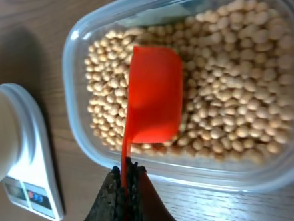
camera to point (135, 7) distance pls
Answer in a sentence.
It's 13.4 cm away.
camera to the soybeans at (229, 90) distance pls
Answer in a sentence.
It's 13.5 cm away.
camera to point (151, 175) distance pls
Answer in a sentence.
It's 15.0 cm away.
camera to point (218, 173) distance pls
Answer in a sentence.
It's 13.2 cm away.
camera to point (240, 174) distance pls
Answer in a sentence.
It's 12.4 cm away.
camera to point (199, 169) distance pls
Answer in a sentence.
It's 14.0 cm away.
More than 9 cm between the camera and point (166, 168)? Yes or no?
yes
